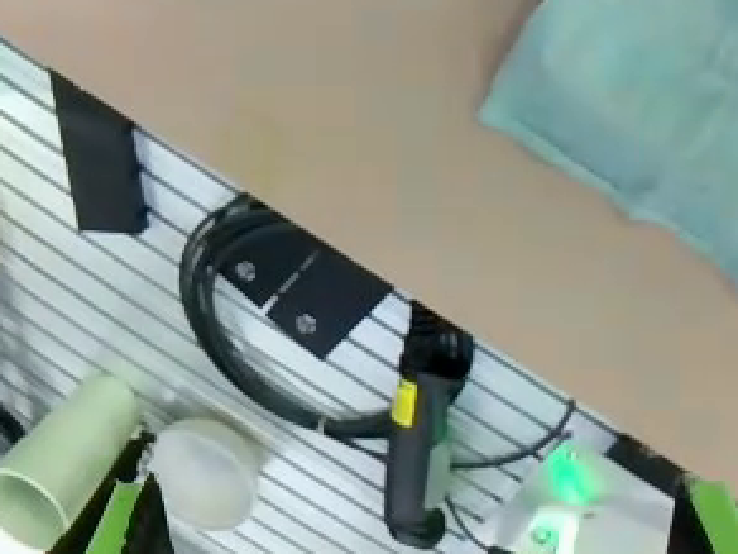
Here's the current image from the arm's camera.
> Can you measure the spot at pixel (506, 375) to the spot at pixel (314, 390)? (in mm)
Approximately 161 mm.
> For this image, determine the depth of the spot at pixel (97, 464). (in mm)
Its depth is about 724 mm.
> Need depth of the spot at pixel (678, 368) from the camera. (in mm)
About 500 mm from the camera.
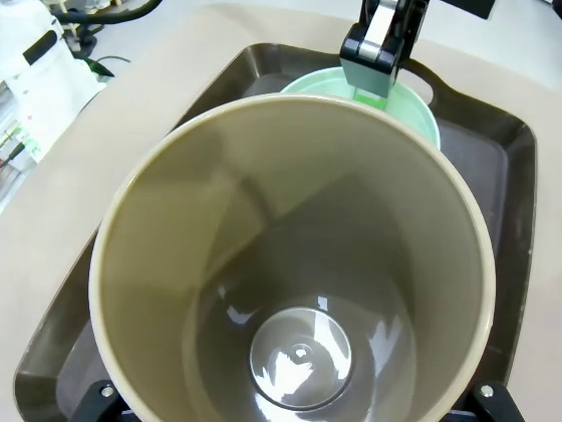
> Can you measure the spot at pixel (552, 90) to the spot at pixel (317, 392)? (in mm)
Approximately 424 mm.
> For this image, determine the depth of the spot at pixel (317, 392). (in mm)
Its depth is about 152 mm.
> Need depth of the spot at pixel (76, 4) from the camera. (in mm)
About 2071 mm from the camera.
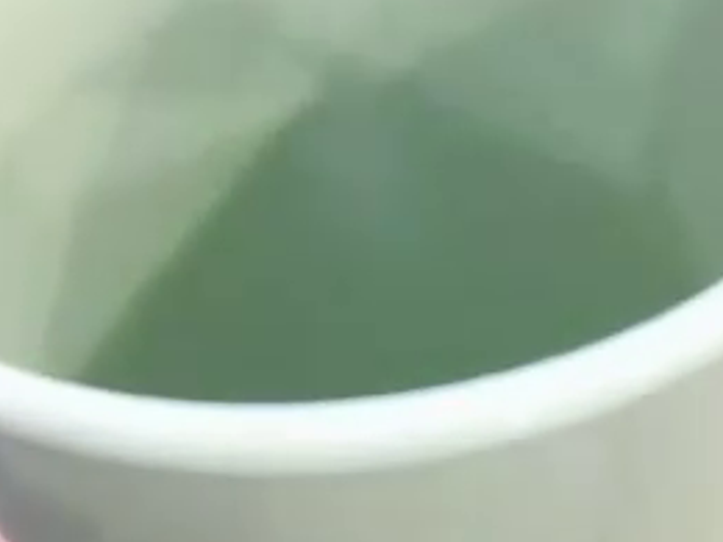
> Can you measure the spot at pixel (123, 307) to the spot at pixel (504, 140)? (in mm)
Approximately 51 mm.
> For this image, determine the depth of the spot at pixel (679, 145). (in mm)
Its depth is about 105 mm.
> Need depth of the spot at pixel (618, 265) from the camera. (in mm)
About 120 mm from the camera.
